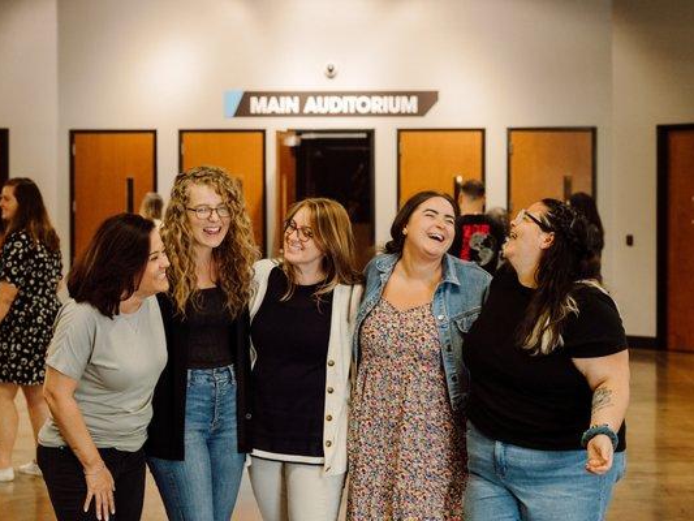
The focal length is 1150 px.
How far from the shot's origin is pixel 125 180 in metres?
13.3

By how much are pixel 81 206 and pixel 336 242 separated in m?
9.90

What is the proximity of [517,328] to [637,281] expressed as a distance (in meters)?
10.2

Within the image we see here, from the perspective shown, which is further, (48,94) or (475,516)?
(48,94)

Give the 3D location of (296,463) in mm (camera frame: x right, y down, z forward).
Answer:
(-166, 663, 3769)

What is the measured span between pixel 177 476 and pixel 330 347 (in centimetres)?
64

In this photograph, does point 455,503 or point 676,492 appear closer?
point 455,503

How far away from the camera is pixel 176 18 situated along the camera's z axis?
13.1 m

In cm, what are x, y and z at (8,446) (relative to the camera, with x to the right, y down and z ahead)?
(-198, 109, 673)

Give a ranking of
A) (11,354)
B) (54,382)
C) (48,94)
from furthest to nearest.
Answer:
(48,94)
(11,354)
(54,382)

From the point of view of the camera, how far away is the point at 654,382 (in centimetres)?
1076

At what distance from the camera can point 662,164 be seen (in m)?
13.0

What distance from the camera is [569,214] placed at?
3.42m

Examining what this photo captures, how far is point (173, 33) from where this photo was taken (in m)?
13.1

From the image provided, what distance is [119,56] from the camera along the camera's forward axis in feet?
43.0

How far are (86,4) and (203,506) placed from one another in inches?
407

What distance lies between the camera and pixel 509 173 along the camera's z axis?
13.1 metres

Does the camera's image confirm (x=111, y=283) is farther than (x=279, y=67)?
No

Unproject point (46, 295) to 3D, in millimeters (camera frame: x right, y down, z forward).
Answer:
(-1728, 198, 6608)

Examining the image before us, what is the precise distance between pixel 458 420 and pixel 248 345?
733 millimetres

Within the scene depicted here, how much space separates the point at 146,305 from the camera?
11.5 feet

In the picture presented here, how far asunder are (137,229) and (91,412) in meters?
0.55

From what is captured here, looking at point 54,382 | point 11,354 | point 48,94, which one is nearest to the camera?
point 54,382
